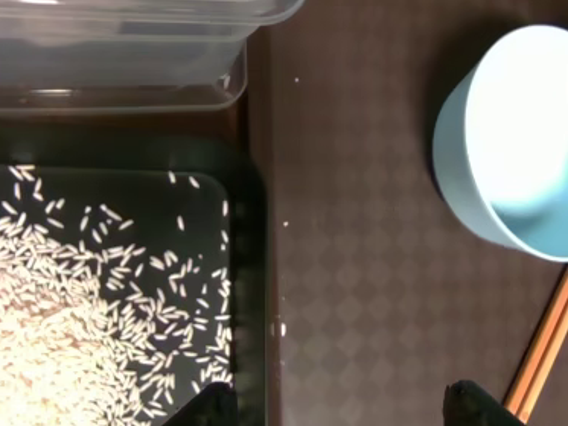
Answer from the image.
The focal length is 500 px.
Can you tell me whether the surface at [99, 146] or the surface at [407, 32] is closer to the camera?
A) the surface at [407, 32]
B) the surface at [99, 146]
B)
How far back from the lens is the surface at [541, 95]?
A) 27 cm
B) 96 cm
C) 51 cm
A)
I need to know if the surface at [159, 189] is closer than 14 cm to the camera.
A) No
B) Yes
A)
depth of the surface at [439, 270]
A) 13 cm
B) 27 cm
B)
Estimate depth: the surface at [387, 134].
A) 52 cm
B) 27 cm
B)
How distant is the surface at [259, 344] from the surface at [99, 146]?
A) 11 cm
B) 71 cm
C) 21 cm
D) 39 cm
A)
